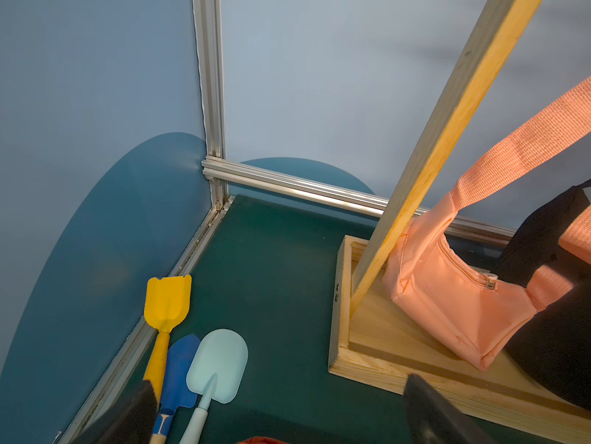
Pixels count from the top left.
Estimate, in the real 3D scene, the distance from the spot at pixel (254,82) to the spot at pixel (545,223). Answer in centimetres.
The distance is about 47.5 centimetres.
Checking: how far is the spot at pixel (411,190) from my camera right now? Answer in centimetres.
The depth is 23.9 centimetres.
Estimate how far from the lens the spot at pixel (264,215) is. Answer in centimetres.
Around 54.9 centimetres.
